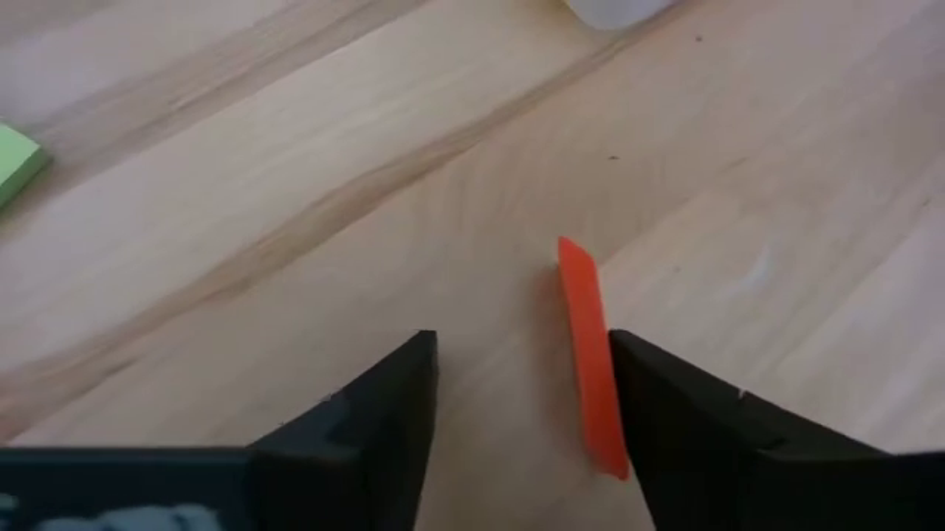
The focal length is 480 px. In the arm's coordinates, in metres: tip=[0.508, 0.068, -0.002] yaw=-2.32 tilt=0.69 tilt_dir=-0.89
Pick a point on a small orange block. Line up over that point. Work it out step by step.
Small orange block: pixel (586, 351)
Where the gripper would land: (517, 351)
Offset right in the picture ≈ 0.013 m
Offset up in the picture ≈ -0.002 m
Picture right, in the arm's axes = (cos(yaw), sin(yaw)) = (cos(-2.32), sin(-2.32)) = (-0.681, -0.732)
Picture up, in the arm's axes = (-sin(yaw), cos(yaw)) = (0.732, -0.681)
Move = offset right * picture right + offset up * picture up = 0.013 * (-0.681, -0.732) + (-0.002) * (0.732, -0.681) = (-0.010, -0.008) m
Target = tip + move = (0.508, 0.068) + (-0.010, -0.008) = (0.498, 0.060) m
Distance to move = sqrt((-0.010)^2 + (-0.008)^2) = 0.013 m
Lined up to begin with (within 0.02 m)? 0.013 < 0.02, so yes
